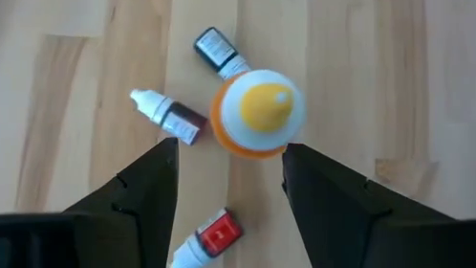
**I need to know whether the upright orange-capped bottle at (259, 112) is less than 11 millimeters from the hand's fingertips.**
no

